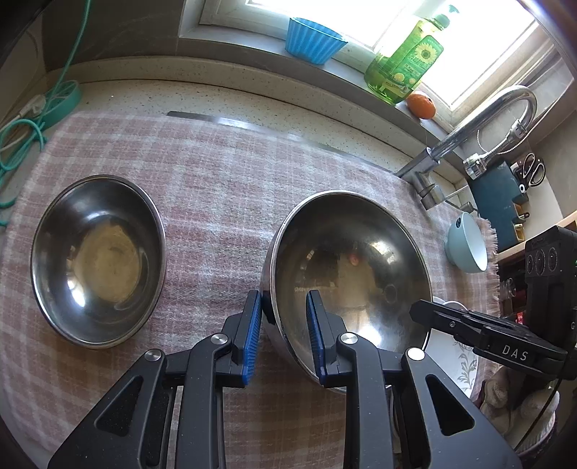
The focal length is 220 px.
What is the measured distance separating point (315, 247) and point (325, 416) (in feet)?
0.545

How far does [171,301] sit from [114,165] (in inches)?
6.04

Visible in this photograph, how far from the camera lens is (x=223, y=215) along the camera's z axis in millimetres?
197

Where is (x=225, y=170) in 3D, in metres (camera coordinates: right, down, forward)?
(-0.061, -0.071, 0.214)

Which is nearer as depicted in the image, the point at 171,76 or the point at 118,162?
the point at 118,162

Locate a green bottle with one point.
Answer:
(408, 61)

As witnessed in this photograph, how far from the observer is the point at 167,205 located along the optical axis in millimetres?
180

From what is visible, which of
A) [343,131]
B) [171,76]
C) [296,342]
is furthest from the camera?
[343,131]

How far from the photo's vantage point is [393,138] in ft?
1.364

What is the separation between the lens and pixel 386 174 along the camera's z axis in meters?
0.322

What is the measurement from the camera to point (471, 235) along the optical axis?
0.312 meters

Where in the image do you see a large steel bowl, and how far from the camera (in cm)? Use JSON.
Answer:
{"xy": [352, 274], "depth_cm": 17.7}

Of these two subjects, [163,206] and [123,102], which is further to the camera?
[123,102]

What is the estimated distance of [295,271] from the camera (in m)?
0.157

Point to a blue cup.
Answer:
(314,40)

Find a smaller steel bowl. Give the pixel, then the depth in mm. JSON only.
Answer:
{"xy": [97, 260], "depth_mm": 127}

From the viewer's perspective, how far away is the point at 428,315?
142 mm

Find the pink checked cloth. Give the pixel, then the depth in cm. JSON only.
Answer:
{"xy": [216, 188], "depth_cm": 20.5}

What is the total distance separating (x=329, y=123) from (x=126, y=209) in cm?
37.3

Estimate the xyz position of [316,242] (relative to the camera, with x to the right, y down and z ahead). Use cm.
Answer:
(2.4, 0.2, 16.7)

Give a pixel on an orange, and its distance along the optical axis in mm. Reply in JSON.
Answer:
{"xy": [421, 105], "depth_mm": 357}

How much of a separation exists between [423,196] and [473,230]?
0.458 feet

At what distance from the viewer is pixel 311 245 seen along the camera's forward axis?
165 mm
